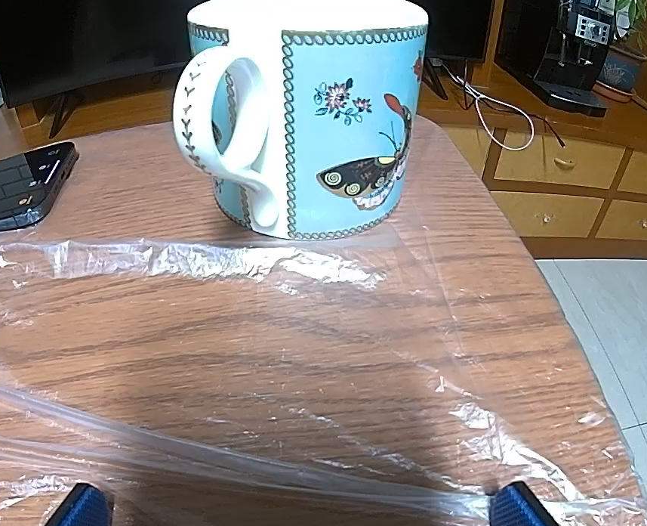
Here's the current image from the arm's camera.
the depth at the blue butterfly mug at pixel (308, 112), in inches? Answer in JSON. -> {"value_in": 5.6}
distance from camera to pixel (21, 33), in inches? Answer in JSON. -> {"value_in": 33.0}
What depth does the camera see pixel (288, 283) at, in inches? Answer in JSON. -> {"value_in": 6.2}
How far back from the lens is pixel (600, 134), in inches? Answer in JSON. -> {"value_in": 43.5}
